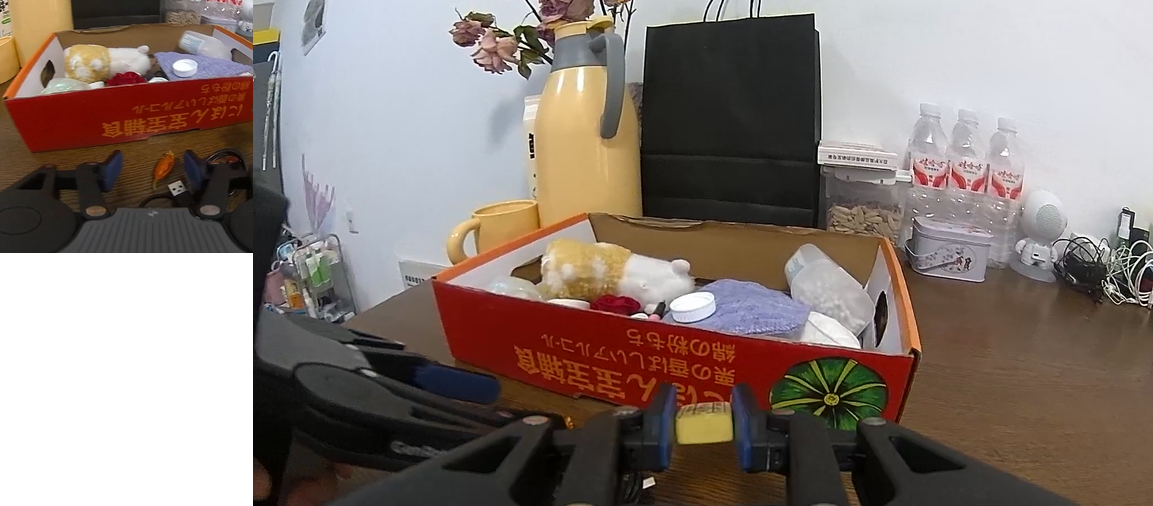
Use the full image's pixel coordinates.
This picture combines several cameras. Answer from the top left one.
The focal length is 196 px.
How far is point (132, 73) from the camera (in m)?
0.248
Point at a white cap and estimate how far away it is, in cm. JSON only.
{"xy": [185, 67], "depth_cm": 22.9}
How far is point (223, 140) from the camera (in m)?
0.203
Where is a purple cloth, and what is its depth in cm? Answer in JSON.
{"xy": [207, 64], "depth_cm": 23.8}
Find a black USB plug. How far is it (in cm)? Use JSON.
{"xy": [177, 189], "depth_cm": 14.6}
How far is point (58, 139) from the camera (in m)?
0.172
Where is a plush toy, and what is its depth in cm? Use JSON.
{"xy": [103, 61], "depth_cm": 22.5}
